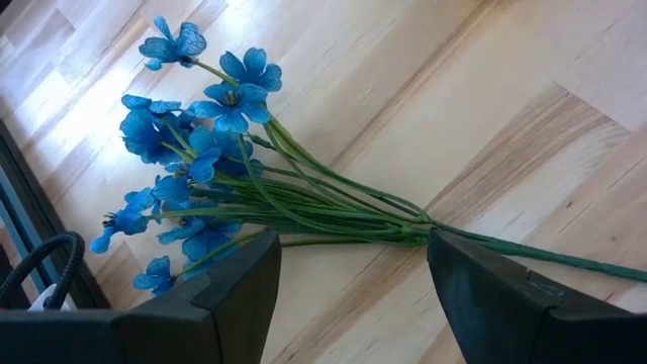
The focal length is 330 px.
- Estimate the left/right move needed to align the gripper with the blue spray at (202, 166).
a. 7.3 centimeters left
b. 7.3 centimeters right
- a
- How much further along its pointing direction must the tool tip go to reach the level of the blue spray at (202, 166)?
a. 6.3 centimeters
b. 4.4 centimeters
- a
